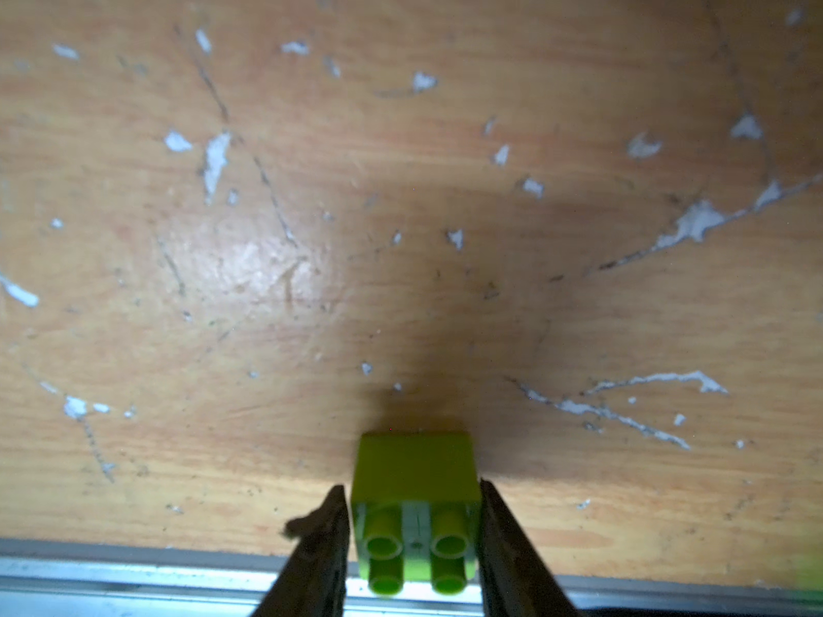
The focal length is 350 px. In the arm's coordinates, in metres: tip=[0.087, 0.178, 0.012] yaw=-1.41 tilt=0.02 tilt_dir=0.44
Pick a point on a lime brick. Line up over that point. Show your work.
Lime brick: pixel (414, 464)
Going straight down, the gripper lands at: (404, 502)
Error right in the picture ≈ 0.002 m
Error up in the picture ≈ 0.013 m
Picture right, in the arm's axes = (cos(yaw), sin(yaw)) = (cos(-1.41), sin(-1.41)) = (0.160, -0.987)
Picture up, in the arm's axes = (-sin(yaw), cos(yaw)) = (0.987, 0.160)
Move = error right × picture right + error up × picture up = 0.002 × (0.160, -0.987) + 0.013 × (0.987, 0.160) = (0.013, 0.000) m
New position = tip + move = (0.087, 0.178) + (0.013, 0.000) = (0.100, 0.178) m
Distance to move = √(0.013² + 0.000²) = 0.013 m
Already lined up (within 0.02 m)? 0.013 < 0.02, so yes
